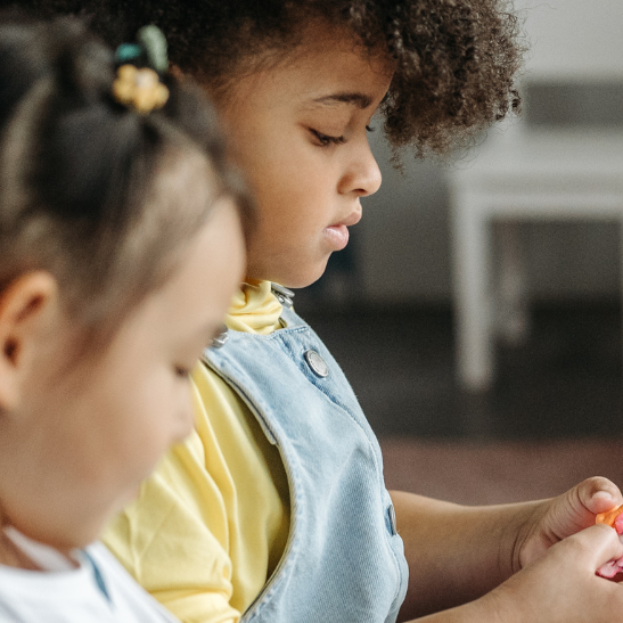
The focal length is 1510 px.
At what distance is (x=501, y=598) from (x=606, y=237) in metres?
2.85

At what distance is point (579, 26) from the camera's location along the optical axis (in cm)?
324

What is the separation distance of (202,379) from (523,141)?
2.51 metres

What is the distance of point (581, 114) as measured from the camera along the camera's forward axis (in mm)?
3525

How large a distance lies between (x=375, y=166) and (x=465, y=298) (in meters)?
2.19

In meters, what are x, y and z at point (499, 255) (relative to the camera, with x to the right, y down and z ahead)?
(0.43, -0.13, 3.48)

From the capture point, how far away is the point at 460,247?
10.0 ft

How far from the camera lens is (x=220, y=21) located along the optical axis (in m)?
0.82

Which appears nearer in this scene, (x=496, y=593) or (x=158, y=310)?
(x=158, y=310)

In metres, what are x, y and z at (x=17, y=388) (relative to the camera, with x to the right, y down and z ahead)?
(-0.11, 0.03, 0.56)

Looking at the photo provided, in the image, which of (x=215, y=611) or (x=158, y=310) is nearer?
(x=158, y=310)

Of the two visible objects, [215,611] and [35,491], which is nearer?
[35,491]

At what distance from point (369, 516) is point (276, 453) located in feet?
0.29

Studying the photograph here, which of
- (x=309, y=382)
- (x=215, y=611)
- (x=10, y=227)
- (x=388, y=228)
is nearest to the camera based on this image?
(x=10, y=227)

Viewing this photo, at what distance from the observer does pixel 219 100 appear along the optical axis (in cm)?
84

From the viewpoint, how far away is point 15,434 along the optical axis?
0.57m

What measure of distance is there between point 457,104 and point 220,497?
0.30 meters

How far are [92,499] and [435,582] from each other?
465 millimetres

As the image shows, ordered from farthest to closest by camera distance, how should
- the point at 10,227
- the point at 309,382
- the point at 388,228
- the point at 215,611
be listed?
the point at 388,228, the point at 309,382, the point at 215,611, the point at 10,227

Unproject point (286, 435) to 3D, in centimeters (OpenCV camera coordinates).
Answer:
(-1, 7, 86)

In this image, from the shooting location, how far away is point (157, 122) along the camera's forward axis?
585mm

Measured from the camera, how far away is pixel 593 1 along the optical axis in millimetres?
3228

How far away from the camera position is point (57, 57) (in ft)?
1.91
